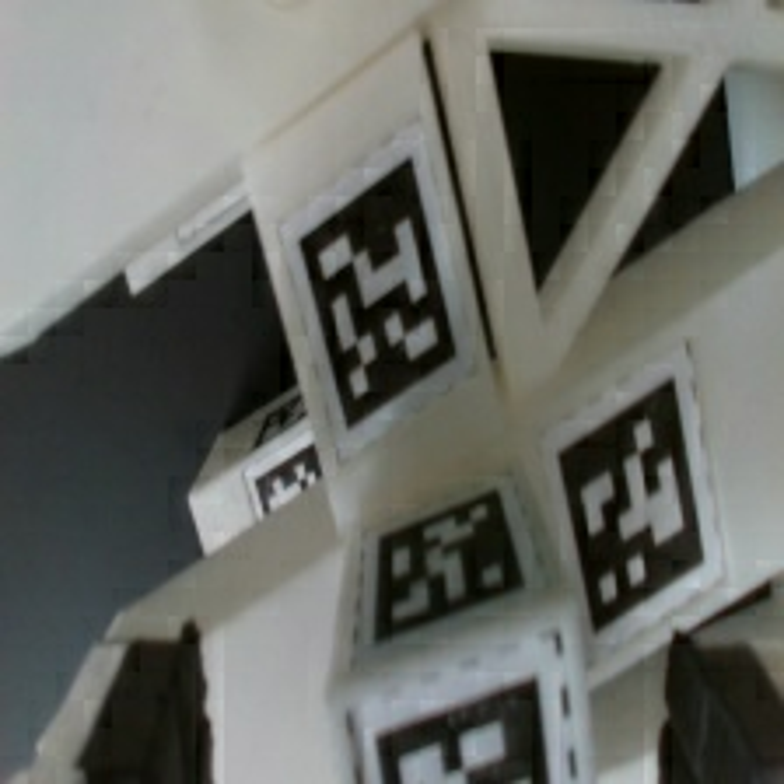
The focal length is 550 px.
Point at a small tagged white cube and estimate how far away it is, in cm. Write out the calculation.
Position in the image: (460, 656)
Endpoints: (341, 631), (575, 631)
Apparent size = 575 − 341 = 234 px
Physical size ≈ 3.0 cm
Depth = focal length × physical size / apparent size = 550 × 3.0 / 234 = 7.1 cm
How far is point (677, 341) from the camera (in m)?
0.09
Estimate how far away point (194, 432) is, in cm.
19.8
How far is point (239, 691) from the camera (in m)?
0.10
